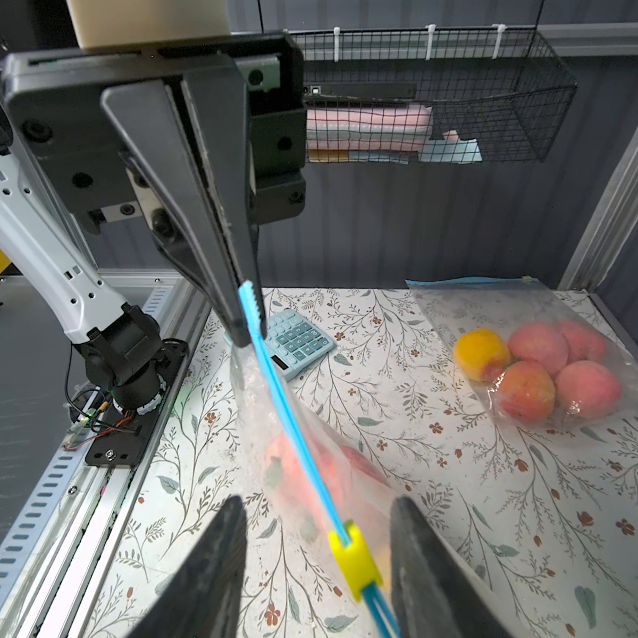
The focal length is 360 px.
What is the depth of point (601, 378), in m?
0.437
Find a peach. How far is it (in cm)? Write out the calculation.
Location: (526, 391)
Endpoints: (512, 416), (543, 367)
Size in the image = √((543 − 512)² + (416 − 367)²) = 58 px
Physical size ≈ 7.2 cm
Depth = focal length × physical size ÷ size in the image = 360 × 7.2 ÷ 58 = 44.7 cm
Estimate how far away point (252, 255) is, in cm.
9.6
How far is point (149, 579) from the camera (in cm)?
37.2
